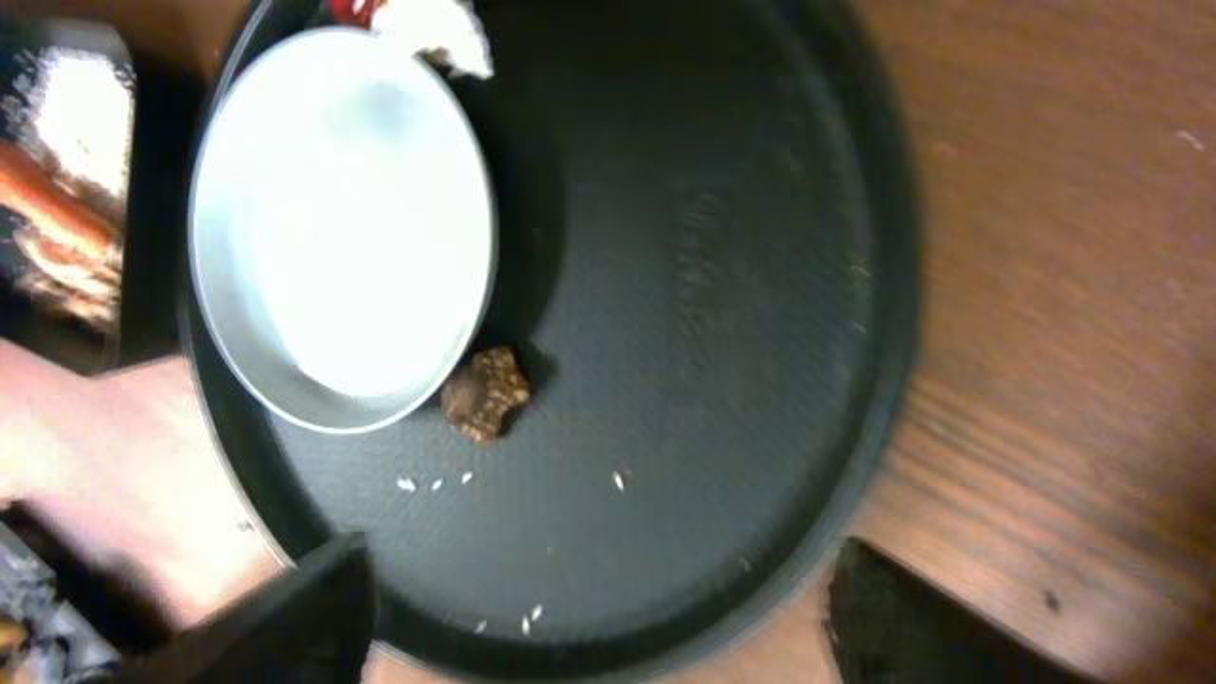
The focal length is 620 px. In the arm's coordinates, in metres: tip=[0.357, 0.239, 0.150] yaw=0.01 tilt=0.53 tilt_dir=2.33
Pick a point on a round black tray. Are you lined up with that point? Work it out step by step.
Round black tray: at (686, 122)
Spot straight below the gripper: (752, 411)
Error right in the picture: about -0.027 m
Error up in the picture: about 0.111 m
Picture right, in the arm's axes = (cos(yaw), sin(yaw)) = (cos(0.01), sin(0.01)) = (1.000, 0.010)
Picture up, in the arm's axes = (-sin(yaw), cos(yaw)) = (-0.010, 1.000)
Move = error right * picture right + error up * picture up = -0.027 * (1.000, 0.010) + 0.111 * (-0.010, 1.000) = (-0.028, 0.111) m
Target = tip + move = (0.357, 0.239) + (-0.028, 0.111) = (0.329, 0.350) m
Distance to move = sqrt((-0.028)^2 + 0.111^2) = 0.114 m
Lined up (within 0.02 m)? 0.114 >= 0.02, so no
